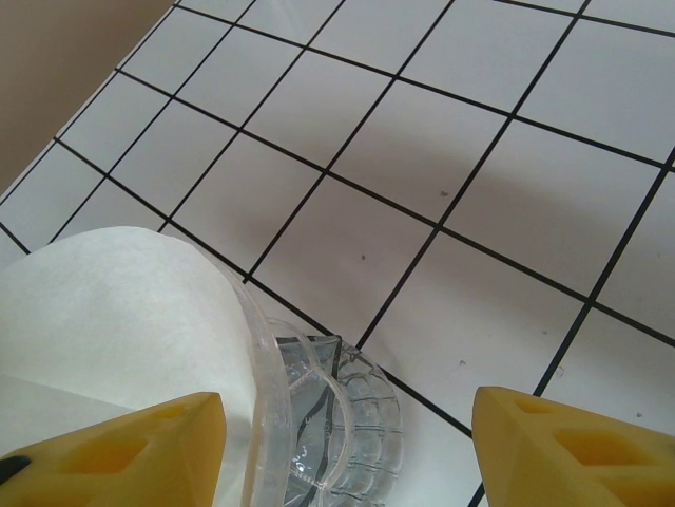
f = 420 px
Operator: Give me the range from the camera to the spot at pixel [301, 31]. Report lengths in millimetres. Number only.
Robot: 393
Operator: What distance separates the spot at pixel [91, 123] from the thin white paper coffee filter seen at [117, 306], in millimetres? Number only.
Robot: 403
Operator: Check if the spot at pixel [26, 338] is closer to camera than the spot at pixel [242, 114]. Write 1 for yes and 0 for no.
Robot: 1
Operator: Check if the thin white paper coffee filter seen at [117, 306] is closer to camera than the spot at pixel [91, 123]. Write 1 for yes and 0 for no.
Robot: 1
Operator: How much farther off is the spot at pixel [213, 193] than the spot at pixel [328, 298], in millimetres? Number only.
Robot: 64
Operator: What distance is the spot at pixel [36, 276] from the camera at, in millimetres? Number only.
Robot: 116
